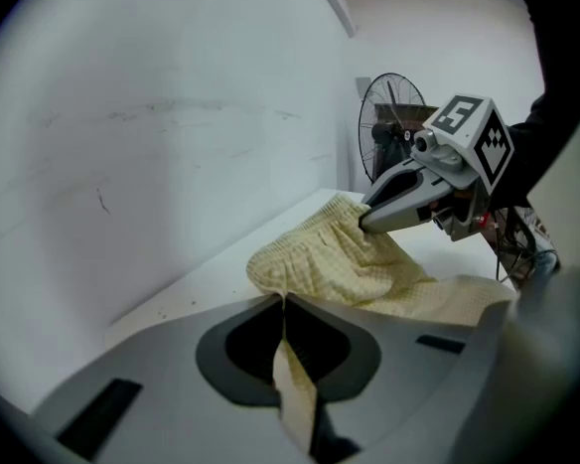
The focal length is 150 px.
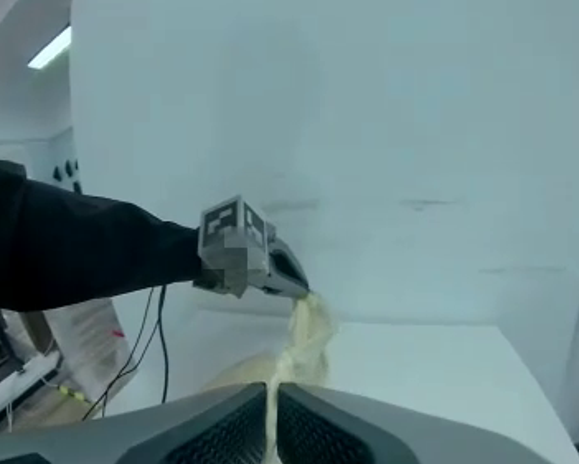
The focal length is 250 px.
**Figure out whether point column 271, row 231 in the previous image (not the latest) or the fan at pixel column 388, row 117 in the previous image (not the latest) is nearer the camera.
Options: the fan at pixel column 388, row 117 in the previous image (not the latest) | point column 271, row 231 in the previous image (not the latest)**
point column 271, row 231 in the previous image (not the latest)

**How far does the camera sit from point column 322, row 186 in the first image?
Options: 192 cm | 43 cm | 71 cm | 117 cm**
71 cm

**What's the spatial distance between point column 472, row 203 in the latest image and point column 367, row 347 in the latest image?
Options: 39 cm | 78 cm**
39 cm

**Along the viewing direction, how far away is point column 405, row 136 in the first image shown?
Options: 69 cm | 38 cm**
69 cm

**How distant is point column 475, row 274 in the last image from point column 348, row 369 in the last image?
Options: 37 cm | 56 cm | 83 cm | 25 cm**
37 cm

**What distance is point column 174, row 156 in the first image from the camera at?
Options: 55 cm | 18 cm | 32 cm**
18 cm

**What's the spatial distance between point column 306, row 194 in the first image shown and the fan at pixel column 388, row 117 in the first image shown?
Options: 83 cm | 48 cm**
83 cm

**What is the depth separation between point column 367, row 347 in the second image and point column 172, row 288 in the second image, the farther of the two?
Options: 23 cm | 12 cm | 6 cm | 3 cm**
23 cm

